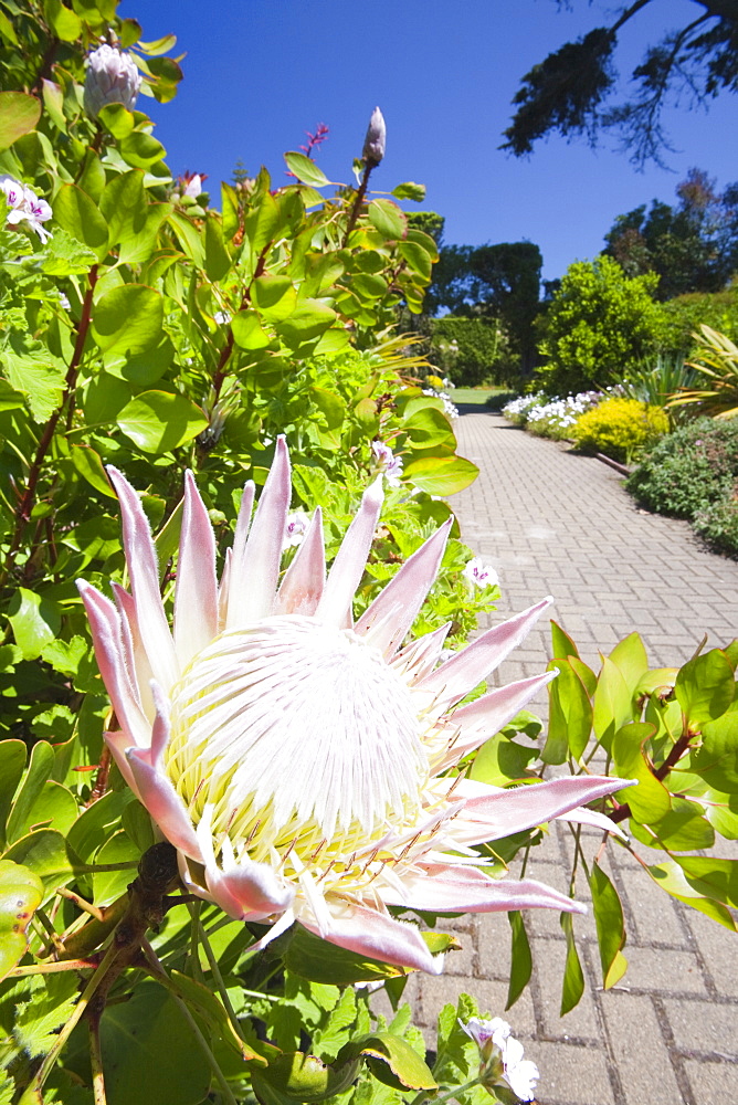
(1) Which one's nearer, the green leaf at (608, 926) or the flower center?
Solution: the flower center
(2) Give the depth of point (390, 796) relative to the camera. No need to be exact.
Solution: 11 inches
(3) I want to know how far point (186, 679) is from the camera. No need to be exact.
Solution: 11 inches
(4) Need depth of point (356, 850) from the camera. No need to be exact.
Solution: 10 inches
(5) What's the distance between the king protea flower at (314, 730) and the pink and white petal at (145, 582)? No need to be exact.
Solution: 3 inches
